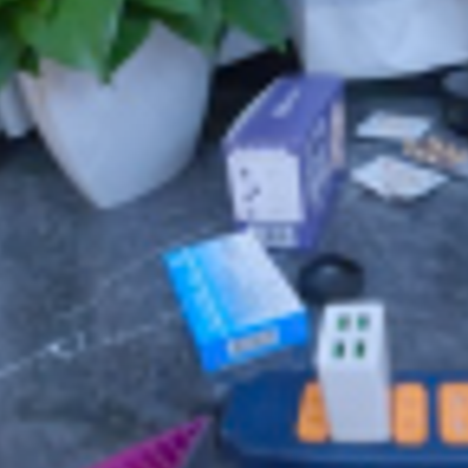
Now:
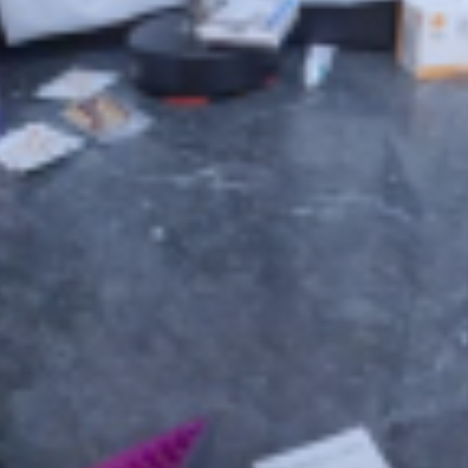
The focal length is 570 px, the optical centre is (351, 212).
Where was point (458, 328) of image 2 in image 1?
out of view
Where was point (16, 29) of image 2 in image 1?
[320, 72]
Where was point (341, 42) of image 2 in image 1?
out of view
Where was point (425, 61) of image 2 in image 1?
out of view
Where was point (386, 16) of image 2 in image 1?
out of view
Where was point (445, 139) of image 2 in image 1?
out of view
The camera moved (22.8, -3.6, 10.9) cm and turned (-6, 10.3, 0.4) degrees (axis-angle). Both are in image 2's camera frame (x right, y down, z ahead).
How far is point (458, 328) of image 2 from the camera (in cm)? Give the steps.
Same point in image 1: out of view, so can't triangulate
Estimated depth ≈ 32.1 cm
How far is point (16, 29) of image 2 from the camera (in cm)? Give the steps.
Same point in image 1: (320, 72)
Lens distortion: too large to triangulate
Estimated depth ≈ 55.7 cm
